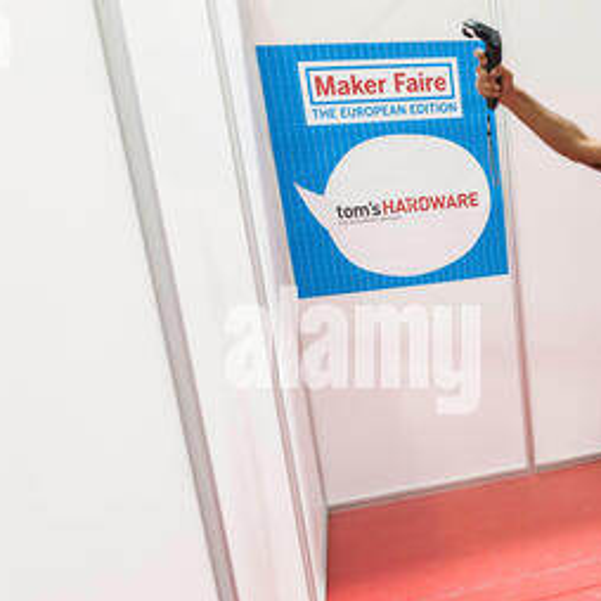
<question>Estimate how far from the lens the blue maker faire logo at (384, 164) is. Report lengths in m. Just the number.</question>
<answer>2.56</answer>
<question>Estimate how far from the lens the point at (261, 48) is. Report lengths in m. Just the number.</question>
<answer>2.38</answer>
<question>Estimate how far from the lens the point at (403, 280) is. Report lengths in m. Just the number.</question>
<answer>2.67</answer>
